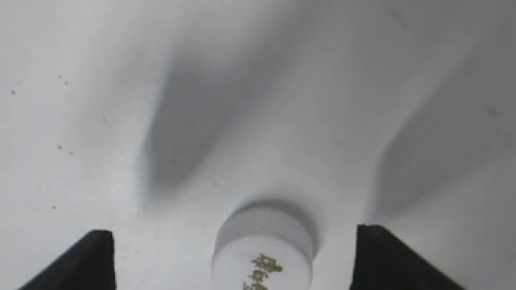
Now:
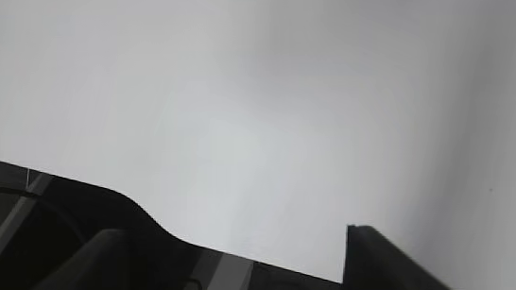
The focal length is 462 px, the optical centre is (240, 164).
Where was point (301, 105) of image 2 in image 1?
out of view
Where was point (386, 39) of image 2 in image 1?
out of view
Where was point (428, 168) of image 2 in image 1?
out of view
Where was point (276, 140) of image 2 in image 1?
out of view
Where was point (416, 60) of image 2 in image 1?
out of view
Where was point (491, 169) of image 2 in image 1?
out of view
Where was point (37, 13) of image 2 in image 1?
out of view
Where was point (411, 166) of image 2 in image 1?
out of view
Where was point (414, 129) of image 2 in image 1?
out of view
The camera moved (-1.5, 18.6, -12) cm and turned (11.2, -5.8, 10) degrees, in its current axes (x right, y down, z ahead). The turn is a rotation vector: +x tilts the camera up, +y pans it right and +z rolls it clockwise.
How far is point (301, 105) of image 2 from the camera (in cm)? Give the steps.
Same point in image 1: out of view, so can't triangulate
Depth ≈ 28.3 cm
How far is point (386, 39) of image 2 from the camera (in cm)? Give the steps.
Same point in image 1: out of view, so can't triangulate
Depth ≈ 26.4 cm
